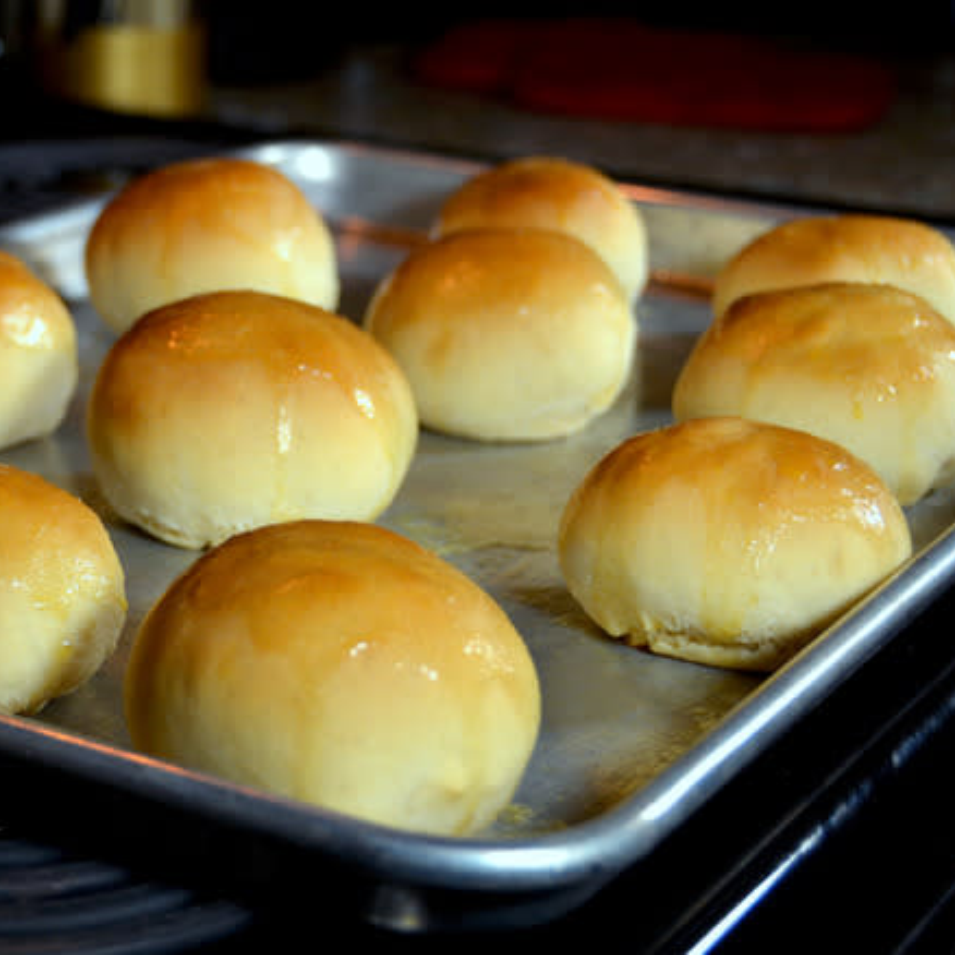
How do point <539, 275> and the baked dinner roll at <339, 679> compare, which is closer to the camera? baked dinner roll at <339, 679>
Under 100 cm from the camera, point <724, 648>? Yep
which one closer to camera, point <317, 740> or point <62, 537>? point <317, 740>
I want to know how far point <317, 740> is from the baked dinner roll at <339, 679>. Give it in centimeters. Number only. 1.4
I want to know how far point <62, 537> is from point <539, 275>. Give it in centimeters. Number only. 23.5
